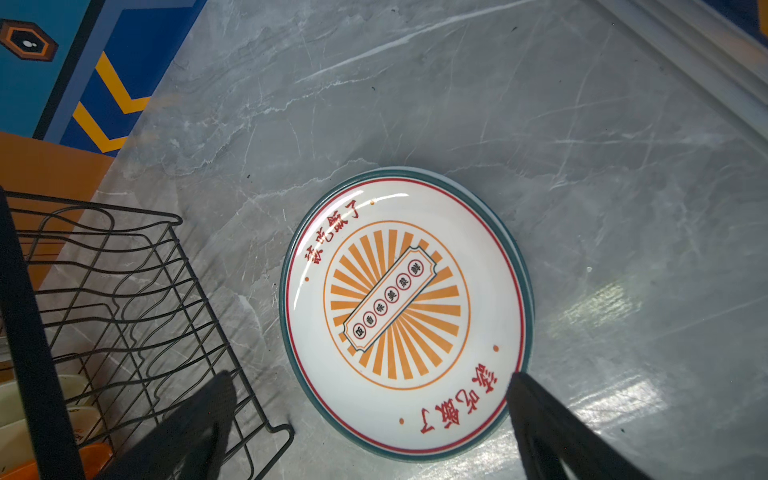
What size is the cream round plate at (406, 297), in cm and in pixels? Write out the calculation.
True size ~ 18.2 cm
Edge pixels: (392, 457), (419, 169)
Size in the image = sqrt((419 - 392)**2 + (457 - 169)**2) = 289 px
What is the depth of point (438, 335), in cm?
18.0
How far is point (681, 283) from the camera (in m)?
0.152
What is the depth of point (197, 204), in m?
0.342
